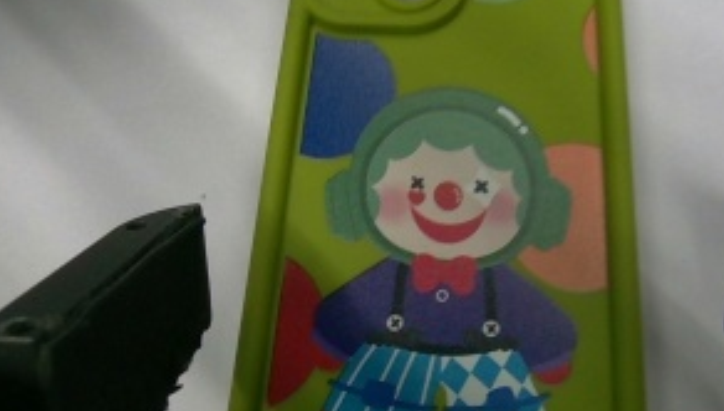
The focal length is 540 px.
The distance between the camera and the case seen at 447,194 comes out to 11 centimeters.
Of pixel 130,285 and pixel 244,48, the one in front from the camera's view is pixel 130,285.
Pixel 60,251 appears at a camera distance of 13 centimeters.
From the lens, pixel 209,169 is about 13 centimeters away.
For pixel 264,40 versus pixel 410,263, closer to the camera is pixel 410,263.
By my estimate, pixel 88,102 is 14 centimeters from the camera.
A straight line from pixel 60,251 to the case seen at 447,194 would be 9 centimeters long.
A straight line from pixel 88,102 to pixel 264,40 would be 5 centimeters long.
